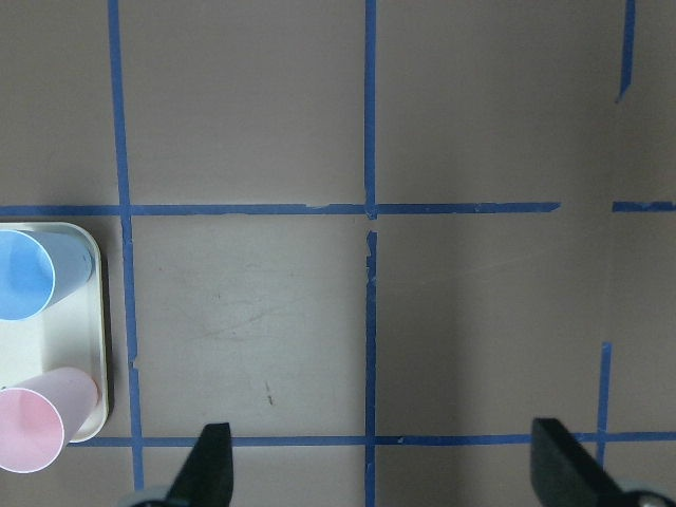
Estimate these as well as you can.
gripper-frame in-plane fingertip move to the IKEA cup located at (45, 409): left by 28 cm, down by 11 cm
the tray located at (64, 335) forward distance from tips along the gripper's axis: 33 cm
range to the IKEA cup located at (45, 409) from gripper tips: 41 cm
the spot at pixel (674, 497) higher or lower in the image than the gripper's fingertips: lower
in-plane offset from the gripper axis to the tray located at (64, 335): left by 29 cm, down by 6 cm
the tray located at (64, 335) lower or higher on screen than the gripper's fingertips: higher
